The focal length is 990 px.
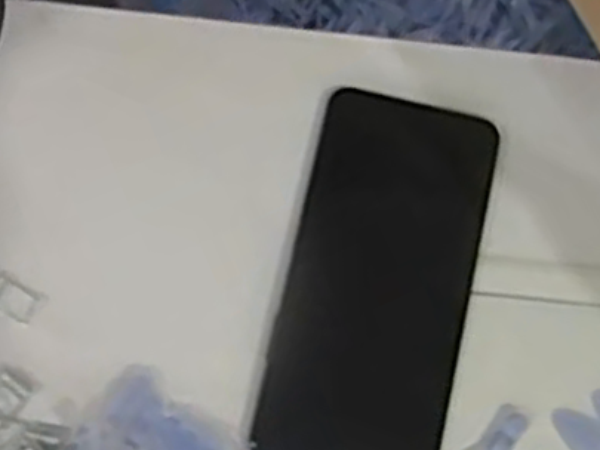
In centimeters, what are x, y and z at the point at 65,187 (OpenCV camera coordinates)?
(-10.1, -1.6, 41.7)

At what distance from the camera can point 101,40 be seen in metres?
0.425

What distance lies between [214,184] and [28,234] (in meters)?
0.083

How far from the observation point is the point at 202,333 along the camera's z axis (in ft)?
1.364

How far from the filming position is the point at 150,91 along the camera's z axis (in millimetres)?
428

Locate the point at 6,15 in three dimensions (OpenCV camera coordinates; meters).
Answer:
(-0.129, -0.093, 0.419)

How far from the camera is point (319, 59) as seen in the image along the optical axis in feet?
1.411

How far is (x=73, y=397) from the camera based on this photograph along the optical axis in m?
0.401

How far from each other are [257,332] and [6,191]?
0.123 metres

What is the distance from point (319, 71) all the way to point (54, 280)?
0.145m

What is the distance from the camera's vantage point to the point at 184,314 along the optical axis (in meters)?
0.416

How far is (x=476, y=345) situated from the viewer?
426mm

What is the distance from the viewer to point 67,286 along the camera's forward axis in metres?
0.409

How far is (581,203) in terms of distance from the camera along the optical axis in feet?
1.440

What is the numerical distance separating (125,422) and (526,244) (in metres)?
0.185

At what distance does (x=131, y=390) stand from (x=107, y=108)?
0.398 feet

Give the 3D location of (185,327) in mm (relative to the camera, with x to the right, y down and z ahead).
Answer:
(-48, 43, 415)
